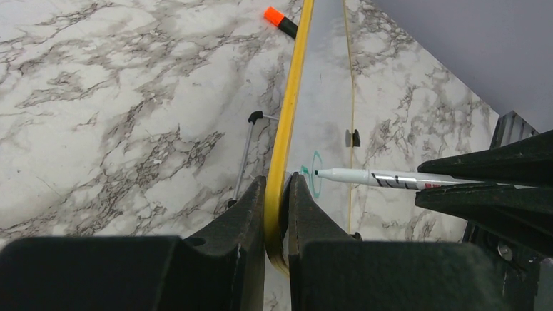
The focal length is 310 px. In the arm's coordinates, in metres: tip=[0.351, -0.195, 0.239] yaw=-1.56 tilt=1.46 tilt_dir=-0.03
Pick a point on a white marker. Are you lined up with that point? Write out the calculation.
White marker: at (407, 180)
Going straight down, the gripper lands at: (279, 182)
Gap right in the picture: about 0.073 m
Gap up in the picture: about 0.010 m
Picture right, in the arm's axes = (cos(yaw), sin(yaw)) = (cos(-1.56), sin(-1.56)) = (0.011, -1.000)
Picture up, in the arm's axes = (-sin(yaw), cos(yaw)) = (1.000, 0.011)
Move = gap right * picture right + gap up * picture up = 0.073 * (0.011, -1.000) + 0.010 * (1.000, 0.011) = (0.011, -0.073) m
Goal = tip + move = (0.351, -0.195) + (0.011, -0.073) = (0.362, -0.268) m
Distance to move = sqrt(0.011^2 + (-0.073)^2) = 0.074 m
Lined up (within 0.02 m)? 0.074 >= 0.02, so no
